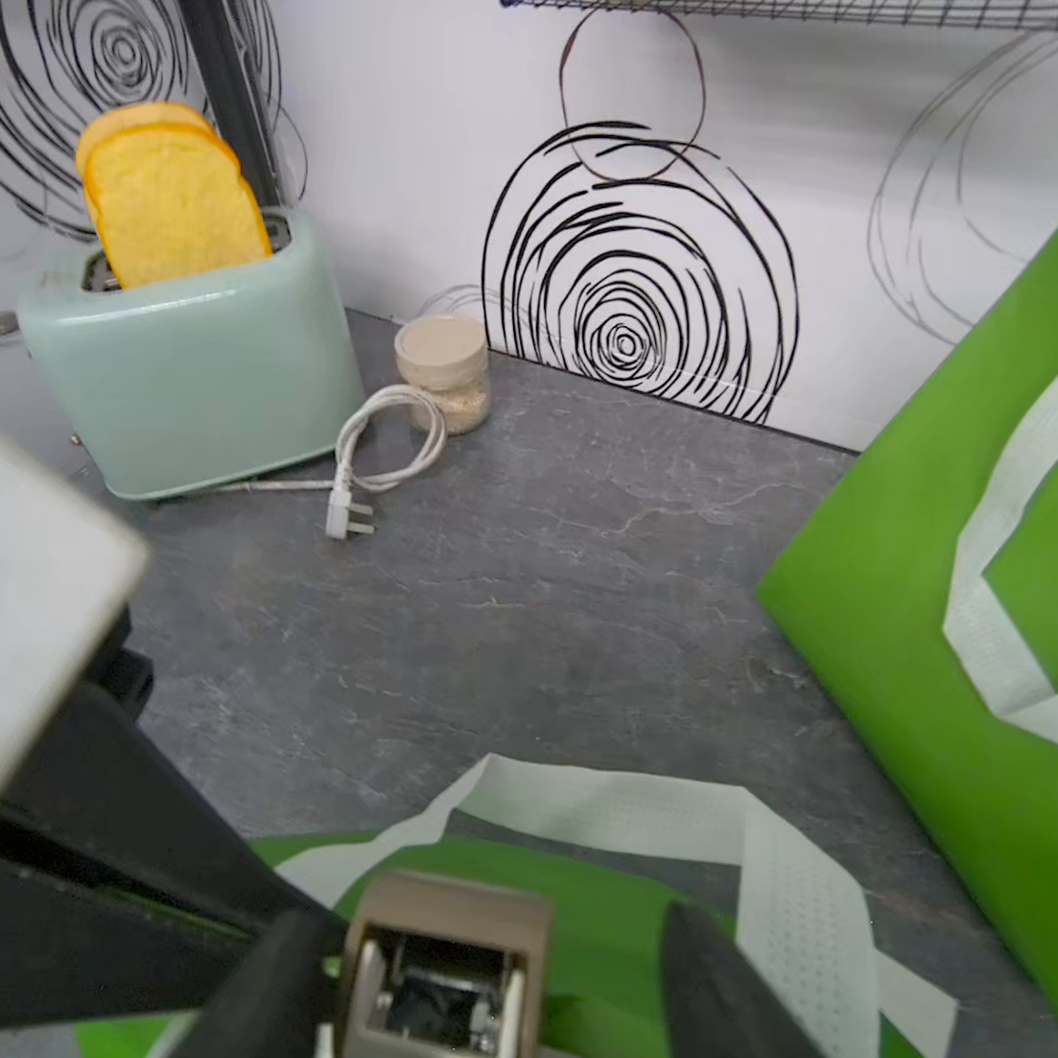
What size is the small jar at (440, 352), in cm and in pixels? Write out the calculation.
True size ≈ 8.1 cm
Endpoints: (439, 314), (443, 413)
Apparent size = √((443 - 439)² + (413 - 314)²) = 99 px
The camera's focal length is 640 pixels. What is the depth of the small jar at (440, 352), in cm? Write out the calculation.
Depth = focal length × true size / apparent size = 640 × 8.1 / 99 = 52.4 cm
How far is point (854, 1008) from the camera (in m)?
0.12
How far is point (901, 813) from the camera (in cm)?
35.2
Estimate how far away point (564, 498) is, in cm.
52.6
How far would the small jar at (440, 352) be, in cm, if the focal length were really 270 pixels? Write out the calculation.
Depth = focal length × true size / apparent size = 270 × 8.1 / 99 = 22.1 cm
